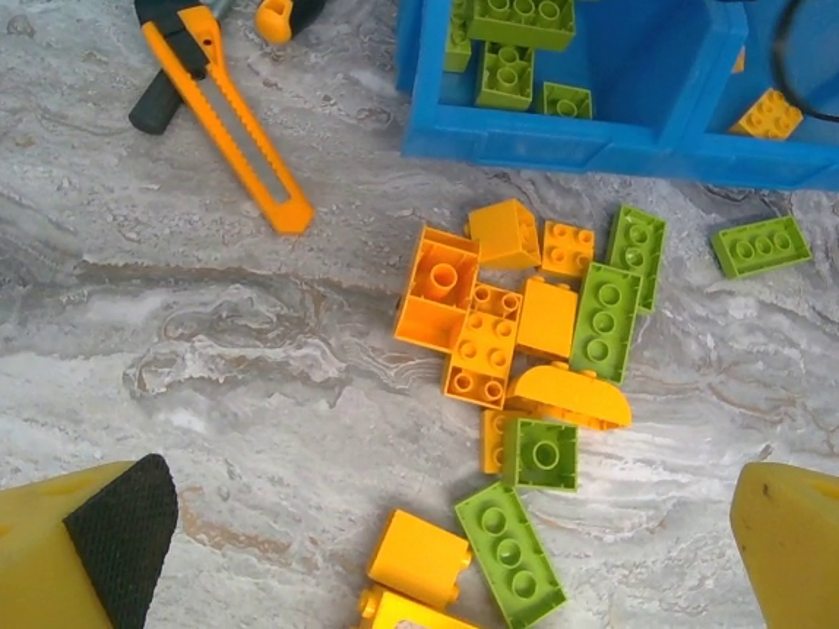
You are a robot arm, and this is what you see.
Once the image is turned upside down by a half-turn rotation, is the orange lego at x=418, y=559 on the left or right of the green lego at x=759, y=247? Right.
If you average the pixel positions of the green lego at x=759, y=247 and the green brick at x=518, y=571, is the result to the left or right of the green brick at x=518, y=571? Right.
